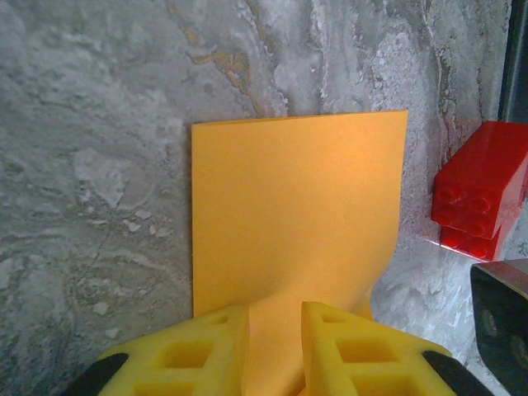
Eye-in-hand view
Quick one: lateral offset from the jaws to the paper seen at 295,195? -> Right by 0.006 m
Find the left/right offset of the small red plastic block seen at 481,185 relative to the tips of the gripper. -> Right by 0.104 m
How far must you still advance to be level with the paper? -> 0.016 m
Quick check: fingertips to the small red plastic block seen at 481,185, along the approach axis, how far? -> 0.079 m
